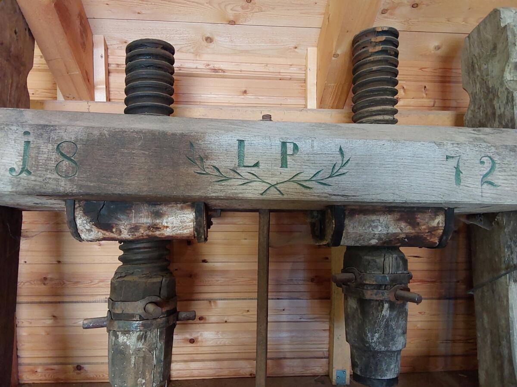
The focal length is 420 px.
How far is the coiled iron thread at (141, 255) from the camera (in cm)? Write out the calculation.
Edges: (119, 248), (170, 250)
Physical size ≈ 14.9 cm
Size in pixels = sqrt((170 - 119)^2 + (250 - 248)^2) = 51 px
Depth = focal length * physical size / size in pixels = 420 * 14.9 / 51 = 122.7 cm
